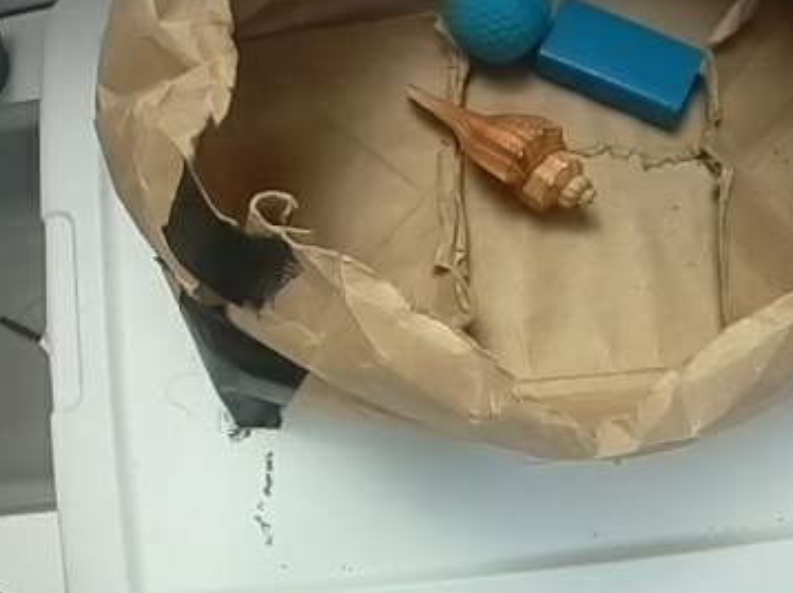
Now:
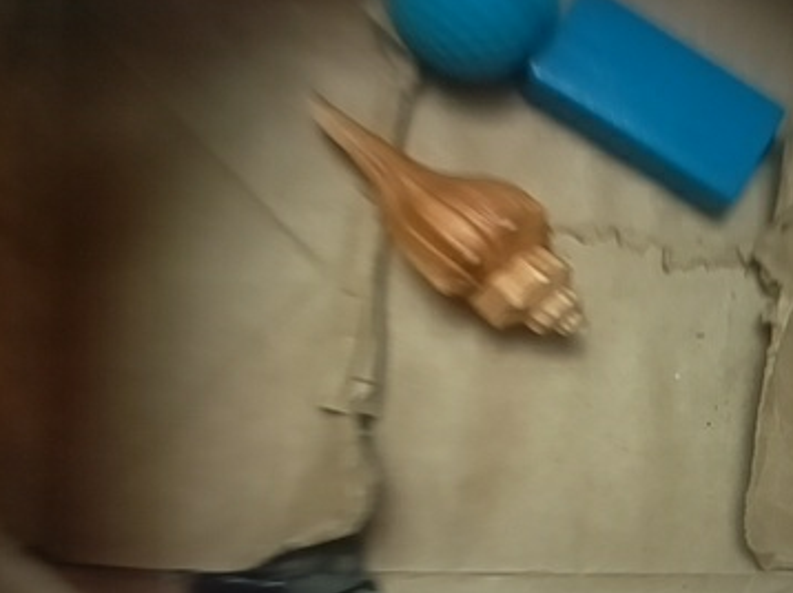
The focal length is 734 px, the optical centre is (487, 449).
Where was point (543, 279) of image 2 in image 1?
[567, 166]
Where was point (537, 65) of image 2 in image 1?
[543, 48]
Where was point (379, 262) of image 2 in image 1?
[459, 180]
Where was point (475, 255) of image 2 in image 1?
[521, 152]
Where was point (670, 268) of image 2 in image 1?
[648, 167]
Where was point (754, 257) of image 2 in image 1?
[702, 151]
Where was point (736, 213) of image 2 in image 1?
[685, 126]
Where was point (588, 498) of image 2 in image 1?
[615, 320]
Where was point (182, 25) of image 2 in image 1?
[316, 56]
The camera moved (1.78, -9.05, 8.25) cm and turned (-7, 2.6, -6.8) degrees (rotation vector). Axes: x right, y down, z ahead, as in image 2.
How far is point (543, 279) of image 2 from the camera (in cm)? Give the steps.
Match in image 1: (567, 166)
Lens distortion: small
Corrected for the turn = (567, 166) rotated by (7, -2.6, 6.8) degrees = (577, 70)
Disparity in y = 70 - 279 = -209 px
Pixels from centre = 70 - 449 = -379 px
Depth = (focal length × move down - pixels from centre × move ahead) / disparity = (734 × (-9.05) - (-379) × 8.25) / (-209) = (-6642.7 - (-3126.75)) / (-209) = -3515.95 / (-209) = 16.8 cm
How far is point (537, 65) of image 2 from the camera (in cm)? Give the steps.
Match in image 1: (543, 48)
Lens distortion: too large to triangulate
Estimated depth ≈ 17.2 cm
